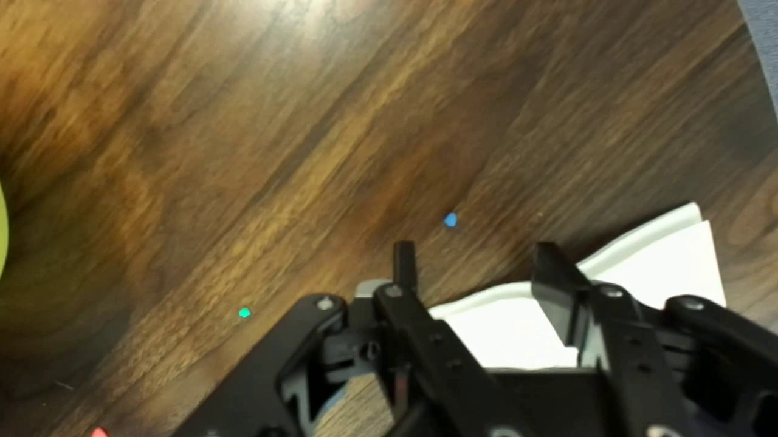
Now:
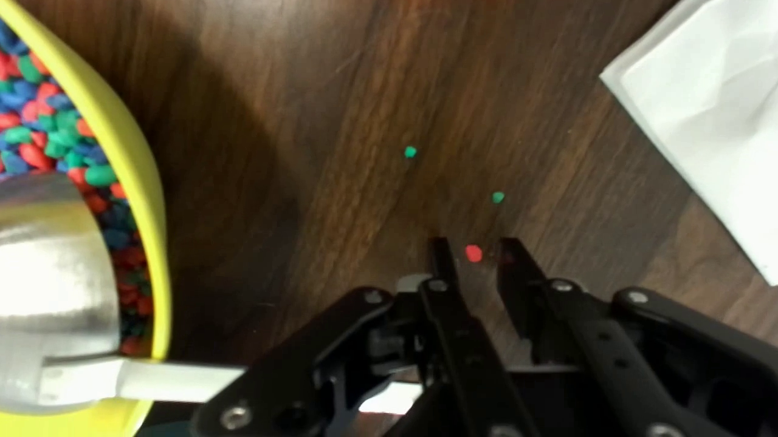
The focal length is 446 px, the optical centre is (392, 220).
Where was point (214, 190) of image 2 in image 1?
[57, 276]
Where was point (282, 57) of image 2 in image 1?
[162, 201]
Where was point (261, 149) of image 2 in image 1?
[114, 260]
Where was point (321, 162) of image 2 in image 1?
[164, 291]
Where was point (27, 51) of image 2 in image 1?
out of view
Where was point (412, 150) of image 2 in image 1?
[245, 311]
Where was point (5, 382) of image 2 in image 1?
out of view
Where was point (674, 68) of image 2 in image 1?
[468, 332]
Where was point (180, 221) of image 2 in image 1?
[13, 289]
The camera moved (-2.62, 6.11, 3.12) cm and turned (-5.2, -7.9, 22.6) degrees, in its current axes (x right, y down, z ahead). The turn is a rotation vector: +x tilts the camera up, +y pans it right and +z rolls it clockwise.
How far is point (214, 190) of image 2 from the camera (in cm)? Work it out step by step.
Match in image 1: (57, 276)
Lens distortion: small
Corrected for the turn = (57, 276) rotated by (5.2, 7.9, -22.6) degrees = (182, 334)
Disparity in y = 334 − 190 = 144 px
Pixels from centre = 334 − 220 = 114 px
Depth = (focal length × move down − pixels from centre × move ahead) ÷ disparity = (446 × 6.11 − 114 × 3.12) ÷ 144 = (2725.06 − 355.68) ÷ 144 = 2369.38 ÷ 144 = 16.5 cm
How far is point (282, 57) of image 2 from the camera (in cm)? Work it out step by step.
Match in image 1: (162, 201)
Lens distortion: small
Corrected for the turn = (162, 201) rotated by (5.2, 7.9, -22.6) degrees = (236, 237)
Disparity in y = 237 − 57 = 180 px
Pixels from centre = 237 − 220 = 17 px
Depth = (focal length × move down − pixels from centre × move ahead) ÷ disparity = (446 × 6.11 − 17 × 3.12) ÷ 180 = (2725.06 − 53.04) ÷ 180 = 2672.02 ÷ 180 = 14.8 cm
